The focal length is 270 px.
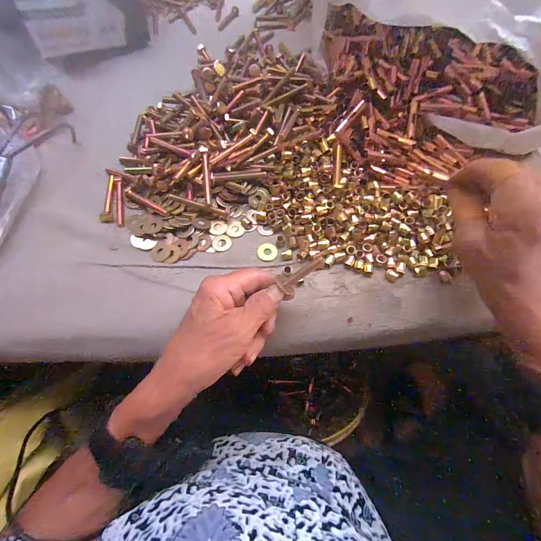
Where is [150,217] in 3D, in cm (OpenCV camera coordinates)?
(-13.3, -5.9, 30.2)

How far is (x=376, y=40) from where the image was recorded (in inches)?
14.00

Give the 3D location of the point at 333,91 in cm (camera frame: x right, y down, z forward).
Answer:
(7.5, -21.3, 32.7)

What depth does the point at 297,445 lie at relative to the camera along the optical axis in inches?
11.34

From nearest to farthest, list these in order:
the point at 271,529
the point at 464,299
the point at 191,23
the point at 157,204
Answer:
the point at 271,529, the point at 464,299, the point at 157,204, the point at 191,23

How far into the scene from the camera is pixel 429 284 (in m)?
0.275

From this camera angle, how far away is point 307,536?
0.651 ft

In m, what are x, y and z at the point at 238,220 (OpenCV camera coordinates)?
(-0.037, -0.058, 0.313)

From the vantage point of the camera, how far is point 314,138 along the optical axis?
311mm

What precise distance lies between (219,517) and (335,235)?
0.256 metres

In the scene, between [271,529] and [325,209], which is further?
[325,209]

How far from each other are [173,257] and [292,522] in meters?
0.250

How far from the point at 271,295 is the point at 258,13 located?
0.550 m

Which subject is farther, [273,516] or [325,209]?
[325,209]

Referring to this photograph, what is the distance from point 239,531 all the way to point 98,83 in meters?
0.604

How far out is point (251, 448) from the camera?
0.290 m

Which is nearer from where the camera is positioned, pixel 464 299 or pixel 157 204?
pixel 464 299

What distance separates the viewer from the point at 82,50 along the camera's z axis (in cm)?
41.8

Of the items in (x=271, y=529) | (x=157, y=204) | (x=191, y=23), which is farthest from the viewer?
(x=191, y=23)

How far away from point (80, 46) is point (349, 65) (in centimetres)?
40.2

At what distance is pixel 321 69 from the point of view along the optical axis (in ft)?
1.116

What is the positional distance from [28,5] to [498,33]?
0.536 meters

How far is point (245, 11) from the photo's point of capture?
0.500 metres
